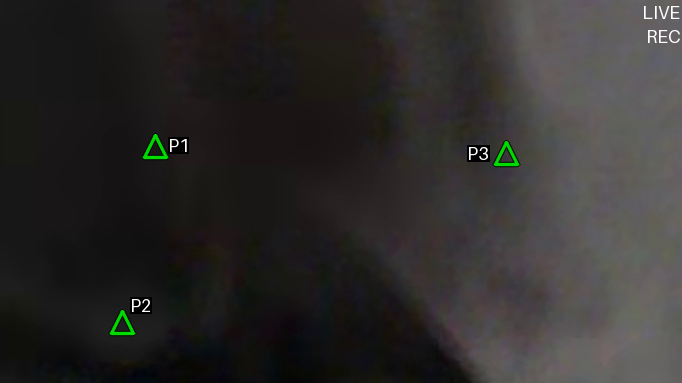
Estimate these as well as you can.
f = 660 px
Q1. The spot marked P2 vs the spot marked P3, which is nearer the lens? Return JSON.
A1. {"answer": "spot marked P2"}

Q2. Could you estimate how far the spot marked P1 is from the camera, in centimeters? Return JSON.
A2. {"answer_cm": 13.0}

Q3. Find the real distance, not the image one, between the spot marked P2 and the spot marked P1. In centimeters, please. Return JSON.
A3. {"answer_cm": 3.6}

